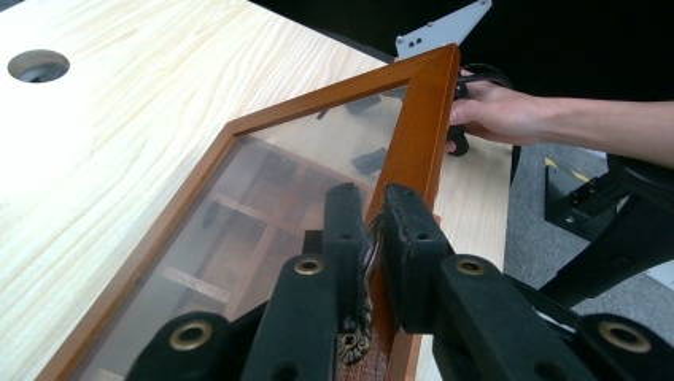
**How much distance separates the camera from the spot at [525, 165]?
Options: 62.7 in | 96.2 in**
62.7 in

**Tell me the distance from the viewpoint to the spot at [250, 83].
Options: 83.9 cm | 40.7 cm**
40.7 cm

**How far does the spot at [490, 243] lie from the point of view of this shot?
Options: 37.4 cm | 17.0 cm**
37.4 cm

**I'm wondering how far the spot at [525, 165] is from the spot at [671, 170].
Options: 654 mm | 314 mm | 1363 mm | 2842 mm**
1363 mm

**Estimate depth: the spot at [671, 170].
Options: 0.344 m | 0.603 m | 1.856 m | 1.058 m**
0.344 m

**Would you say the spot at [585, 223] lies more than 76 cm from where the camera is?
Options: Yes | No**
Yes

